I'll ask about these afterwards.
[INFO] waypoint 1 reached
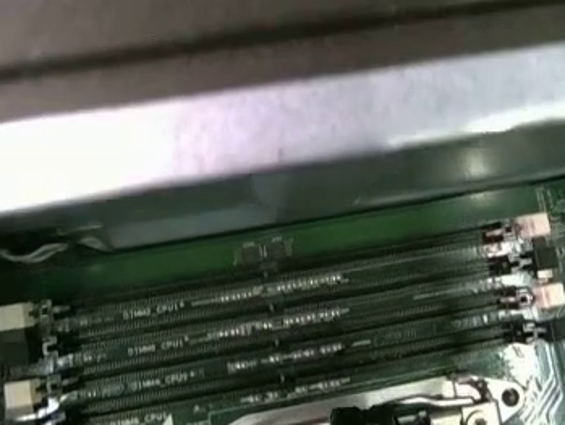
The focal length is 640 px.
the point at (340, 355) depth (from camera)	194 millimeters
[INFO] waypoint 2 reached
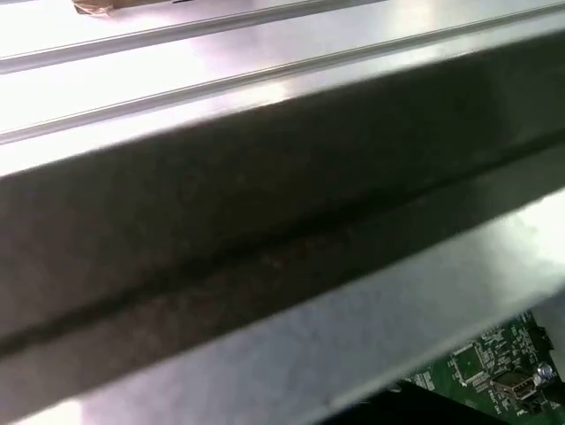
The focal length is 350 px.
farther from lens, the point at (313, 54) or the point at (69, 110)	The point at (313, 54)
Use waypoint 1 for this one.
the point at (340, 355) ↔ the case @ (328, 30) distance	156 millimeters
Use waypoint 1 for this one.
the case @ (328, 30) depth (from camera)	50 millimeters
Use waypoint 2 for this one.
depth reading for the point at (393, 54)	231 millimeters
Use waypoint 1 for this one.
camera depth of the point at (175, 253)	198 millimeters
